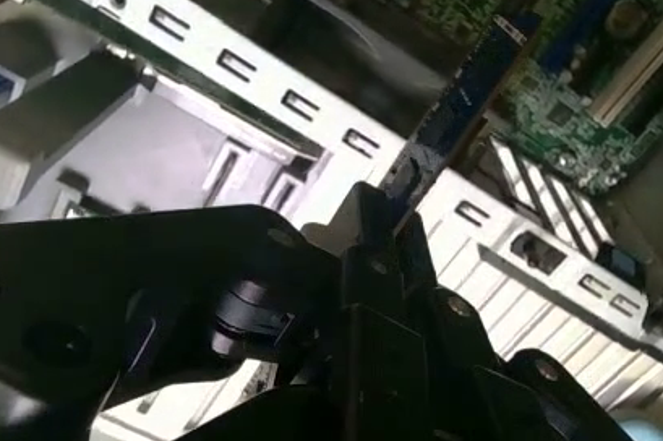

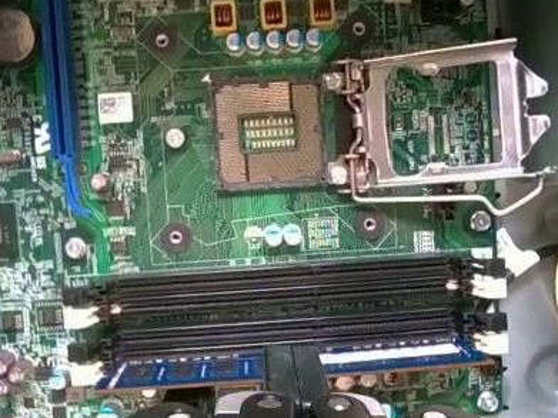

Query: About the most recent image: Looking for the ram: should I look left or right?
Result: left
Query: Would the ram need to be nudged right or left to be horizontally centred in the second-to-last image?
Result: left
